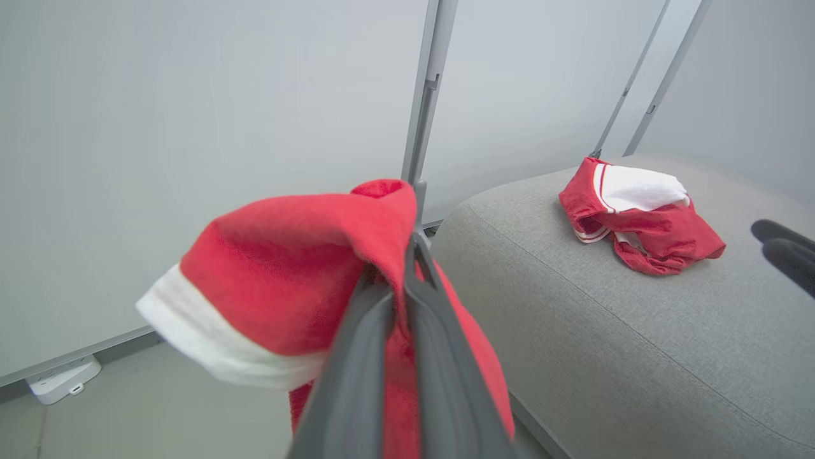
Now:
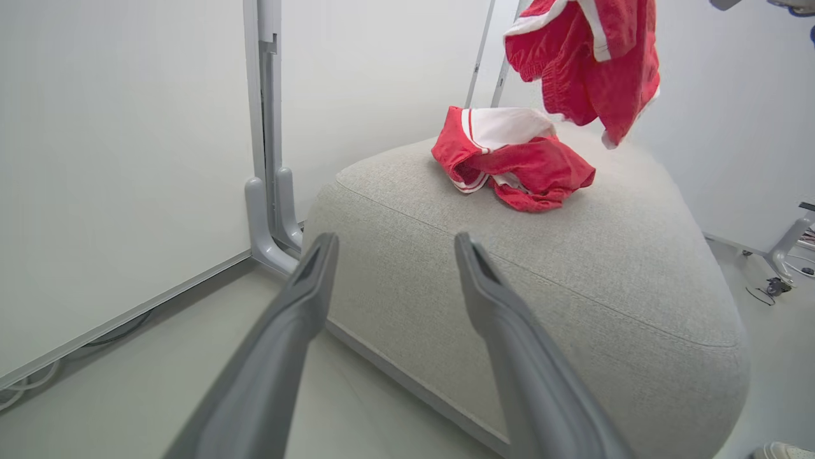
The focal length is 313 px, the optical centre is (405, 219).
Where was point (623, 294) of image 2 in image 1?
[715, 370]
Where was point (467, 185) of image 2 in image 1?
[588, 235]
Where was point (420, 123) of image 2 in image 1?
[550, 146]
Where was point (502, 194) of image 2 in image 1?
[620, 250]
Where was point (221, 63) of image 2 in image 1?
[397, 99]
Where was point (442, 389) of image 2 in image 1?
[526, 401]
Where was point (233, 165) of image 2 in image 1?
[388, 175]
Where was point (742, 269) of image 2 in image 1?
out of view
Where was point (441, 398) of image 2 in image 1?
[523, 407]
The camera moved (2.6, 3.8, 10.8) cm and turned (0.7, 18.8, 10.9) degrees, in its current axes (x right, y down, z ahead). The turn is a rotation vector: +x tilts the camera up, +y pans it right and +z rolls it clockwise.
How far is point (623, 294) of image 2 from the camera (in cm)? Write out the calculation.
In image 1: (715, 370)
Lens distortion: too large to triangulate
Depth by eye ≈ 29.2 cm
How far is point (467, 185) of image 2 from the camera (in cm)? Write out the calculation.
In image 1: (588, 235)
Lens distortion: small
Corrected for the turn = (588, 235) rotated by (-0.7, -18.8, -10.9) degrees = (469, 215)
Shift in y = 215 - 185 = 30 px
Pixels from centre = 215 - 219 = -4 px
Depth = (focal length × move down - pixels from centre × move ahead) / shift = (313 × 3.8 - (-4) × 10.8) / 30 = (1189.4 - (-43.2)) / 30 = 1232.6 / 30 = 41.1 cm
